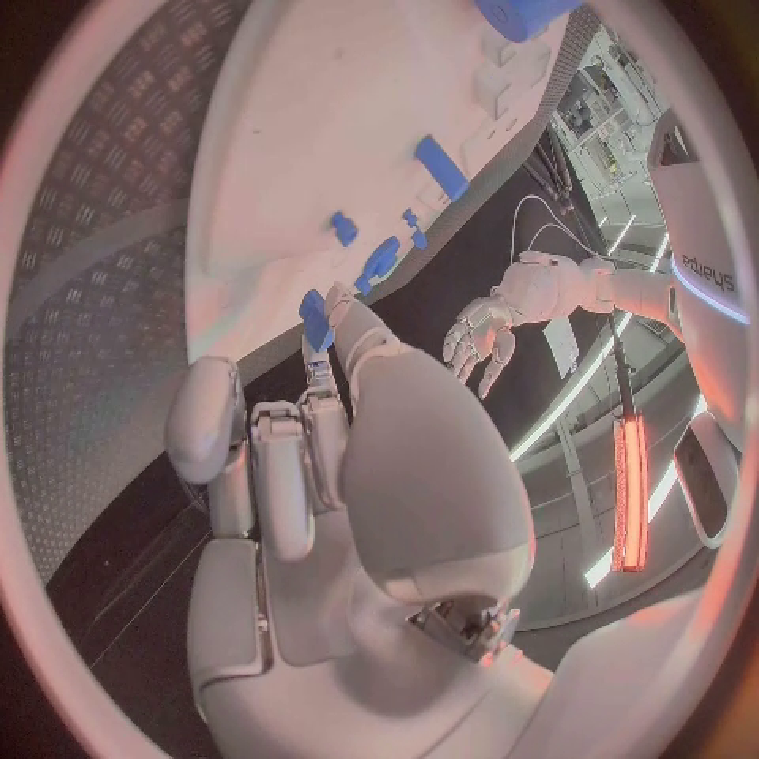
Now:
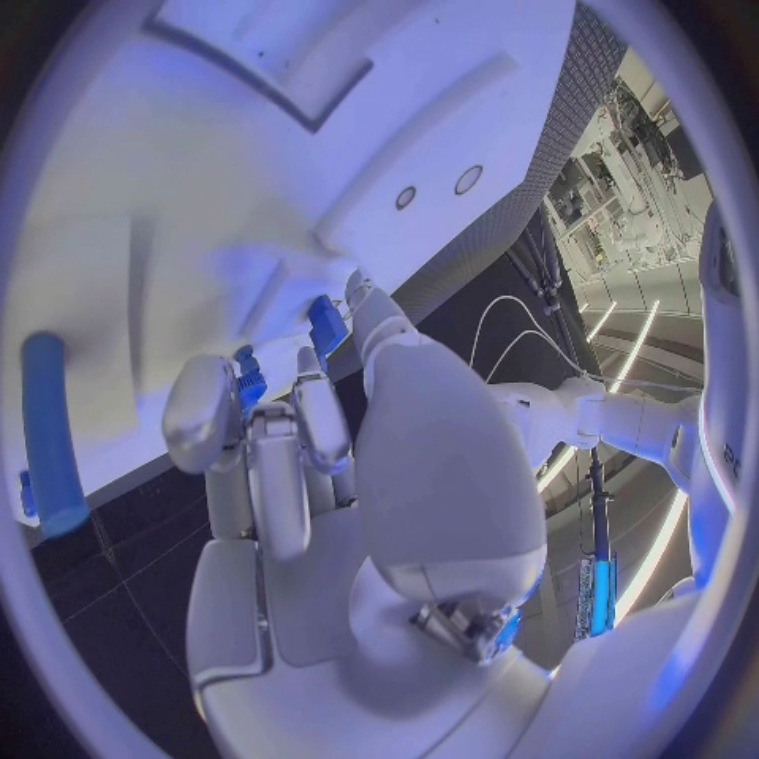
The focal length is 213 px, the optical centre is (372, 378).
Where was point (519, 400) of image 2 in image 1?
[550, 260]
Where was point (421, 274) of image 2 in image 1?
[475, 179]
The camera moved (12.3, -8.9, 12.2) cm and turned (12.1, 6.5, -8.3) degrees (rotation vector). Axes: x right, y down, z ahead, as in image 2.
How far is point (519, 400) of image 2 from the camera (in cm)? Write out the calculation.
Same point in image 1: (550, 260)
Lens distortion: too large to triangulate
Depth ≈ 26.6 cm
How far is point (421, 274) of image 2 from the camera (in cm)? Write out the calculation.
Same point in image 1: (475, 179)
Lens distortion: too large to triangulate
Depth ≈ 24.6 cm
